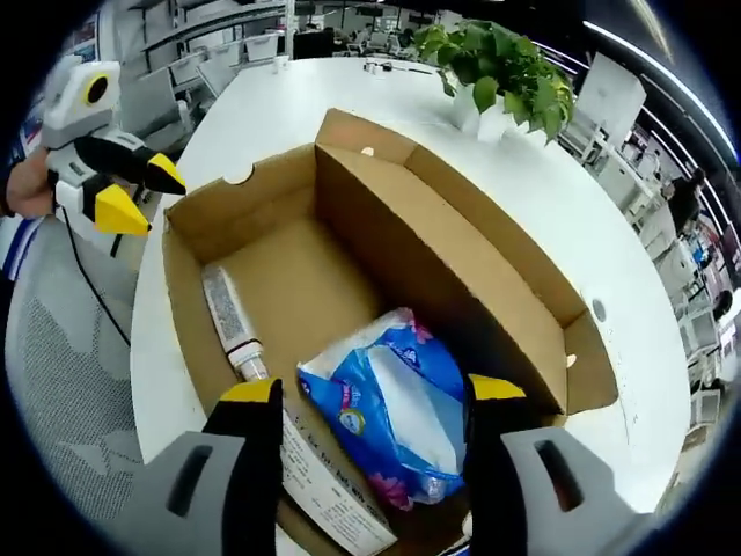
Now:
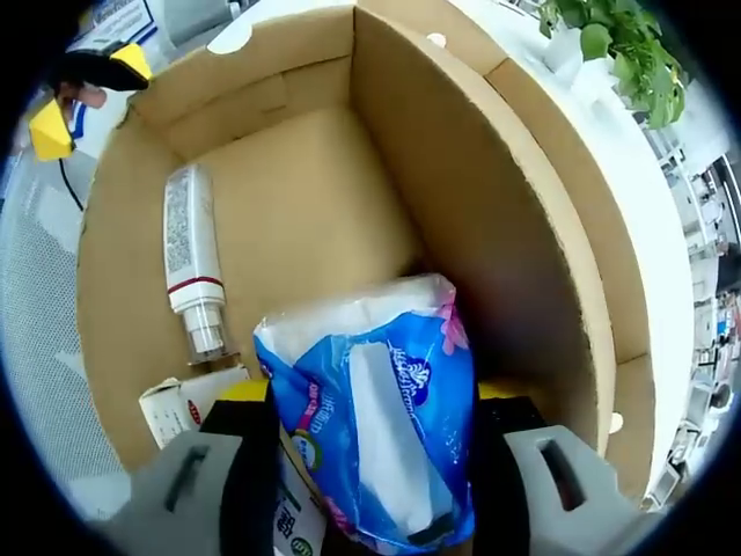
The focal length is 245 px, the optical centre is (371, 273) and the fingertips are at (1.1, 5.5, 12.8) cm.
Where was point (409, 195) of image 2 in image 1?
[369, 265]
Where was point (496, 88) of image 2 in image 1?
[412, 170]
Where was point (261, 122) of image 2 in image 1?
[259, 233]
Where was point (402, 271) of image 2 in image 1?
[376, 315]
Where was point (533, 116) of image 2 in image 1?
[440, 181]
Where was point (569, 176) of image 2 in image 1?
[473, 216]
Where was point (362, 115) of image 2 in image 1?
[327, 219]
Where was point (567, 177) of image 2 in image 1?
[472, 217]
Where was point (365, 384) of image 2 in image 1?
[380, 364]
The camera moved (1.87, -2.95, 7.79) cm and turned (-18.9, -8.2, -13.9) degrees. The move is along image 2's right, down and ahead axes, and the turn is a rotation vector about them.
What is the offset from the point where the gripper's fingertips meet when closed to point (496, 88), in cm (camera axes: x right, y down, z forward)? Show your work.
Match in image 1: (412, 170)
Lens distortion: too large to triangulate
Estimated depth ≈ 15.7 cm
Right of the camera ≈ 11.7 cm
Down from the camera ≈ -17.4 cm
Offset = (right, down, depth) − fingertips = (11.7, -17.4, 15.7) − (1.1, 5.5, 12.8) = (10.6, -22.9, 2.9) cm
Between the fingers? no
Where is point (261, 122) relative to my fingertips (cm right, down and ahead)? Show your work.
Match in image 1: (259, 233)
Lens distortion: too large to triangulate
Estimated depth ≈ 14.3 cm
Right of the camera ≈ -8.2 cm
Down from the camera ≈ -11.3 cm
Offset = (right, down, depth) − fingertips = (-8.2, -11.3, 14.3) − (1.1, 5.5, 12.8) = (-9.3, -16.8, 1.5) cm
Between the fingers? no
